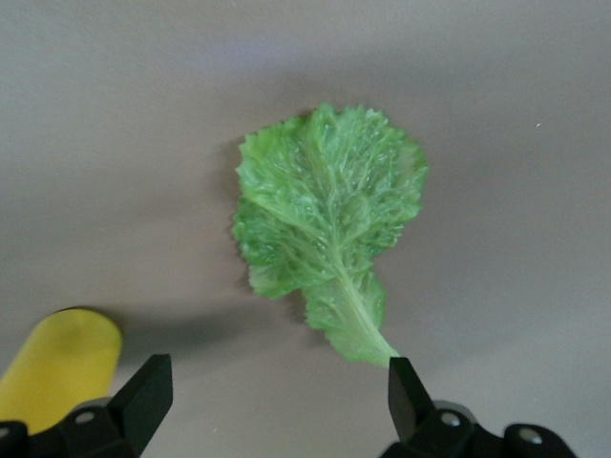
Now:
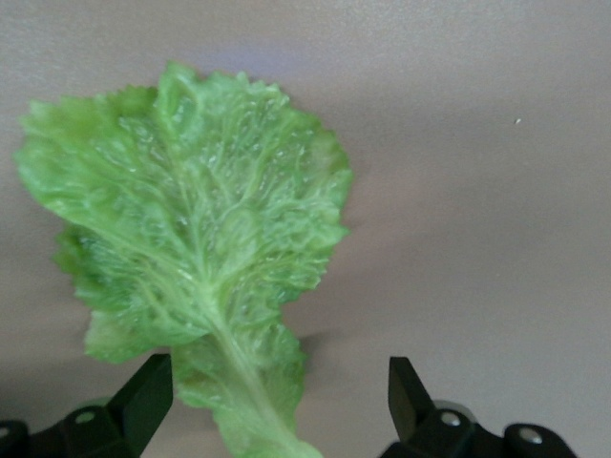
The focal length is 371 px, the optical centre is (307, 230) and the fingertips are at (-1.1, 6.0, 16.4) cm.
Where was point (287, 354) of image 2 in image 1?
[375, 291]
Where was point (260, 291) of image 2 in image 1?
[359, 249]
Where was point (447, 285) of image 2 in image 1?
[481, 243]
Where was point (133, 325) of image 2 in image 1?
[278, 274]
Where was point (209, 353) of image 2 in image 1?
[332, 291]
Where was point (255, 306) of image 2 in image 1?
[359, 259]
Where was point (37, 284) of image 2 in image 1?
[214, 248]
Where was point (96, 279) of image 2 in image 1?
[253, 244]
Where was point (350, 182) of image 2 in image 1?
[427, 175]
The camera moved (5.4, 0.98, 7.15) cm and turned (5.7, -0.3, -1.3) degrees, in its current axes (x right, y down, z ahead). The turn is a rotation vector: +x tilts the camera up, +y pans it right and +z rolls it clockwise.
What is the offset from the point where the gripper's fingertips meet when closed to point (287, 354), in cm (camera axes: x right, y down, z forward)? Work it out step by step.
In image 1: (375, 291)
Lens distortion: small
Without the rotation = (375, 291) rotated by (-5.7, 0.3, 1.3) degrees = (377, 331)
Parallax in x = 377 - 287 = 90 px
Pixels from centre = 377 - 307 = 70 px
Depth = (focal length × move right - pixels from centre × move ahead) / parallax = (371 × 5.4 - 70 × 7.15) / 90 = (2003.4 - 500.5) / 90 = 1502.9 / 90 = 16.7 cm
Right of the camera = (x - centre x) × depth / focal length = (287 - 307) × 16.7 / 371 = -0.9 cm
Down from the camera = (y - centre y) × depth / focal length = (354 - 230) × 16.7 / 371 = 5.6 cm
Offset = (right, down, depth) - fingertips = (-0.9, 5.6, 16.7) - (-1.1, 6.0, 16.4) = (0.2, -0.4, 0.3) cm
Between the fingers? yes
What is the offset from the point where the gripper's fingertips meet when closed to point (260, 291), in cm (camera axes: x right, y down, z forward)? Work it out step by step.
In image 1: (359, 249)
Lens distortion: small
Without the rotation = (359, 249) rotated by (-5.7, 0.3, 1.3) degrees = (361, 288)
Parallax in x = 361 - 260 = 101 px
Pixels from centre = 361 - 307 = 54 px
Depth = (focal length × move right - pixels from centre × move ahead) / parallax = (371 × 5.4 - 54 × 7.15) / 101 = (2003.4 - 386.1) / 101 = 1617.3 / 101 = 16.0 cm
Right of the camera = (x - centre x) × depth / focal length = (260 - 307) × 16.0 / 371 = -2.0 cm
Down from the camera = (y - centre y) × depth / focal length = (291 - 230) × 16.0 / 371 = 2.6 cm
Offset = (right, down, depth) - fingertips = (-2.0, 2.6, 16.0) - (-1.1, 6.0, 16.4) = (-0.9, -3.4, -0.4) cm
Between the fingers? no
